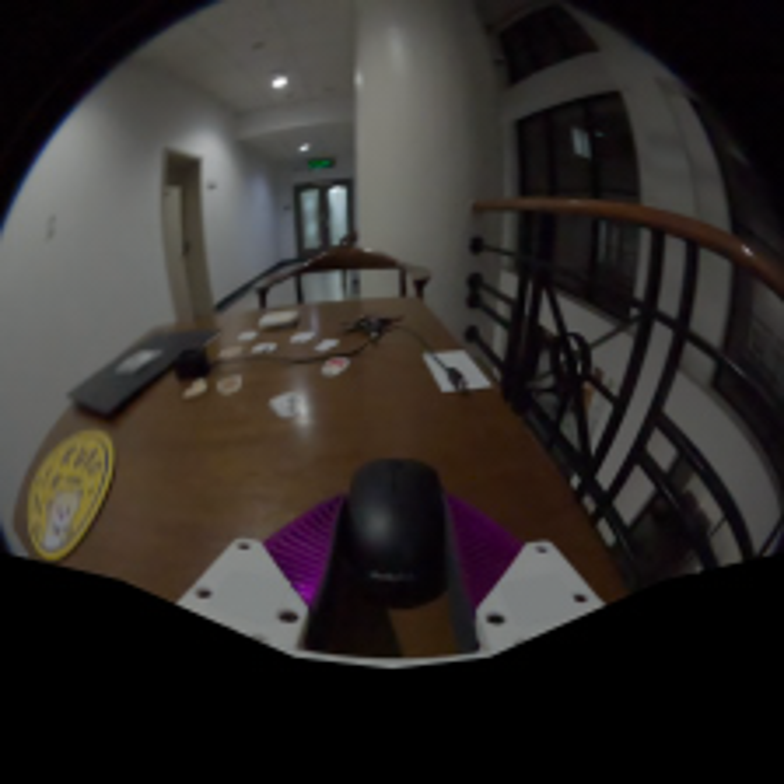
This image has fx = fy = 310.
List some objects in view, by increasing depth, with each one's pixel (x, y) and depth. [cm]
1. small white sticker: [288, 404]; 31.5 cm
2. black cable: [453, 376]; 35.2 cm
3. small white sticker: [232, 383]; 35.5 cm
4. black power adapter: [194, 362]; 36.5 cm
5. small white sticker: [334, 365]; 39.1 cm
6. white paper sheet: [453, 358]; 40.7 cm
7. wooden chair: [348, 257]; 122.3 cm

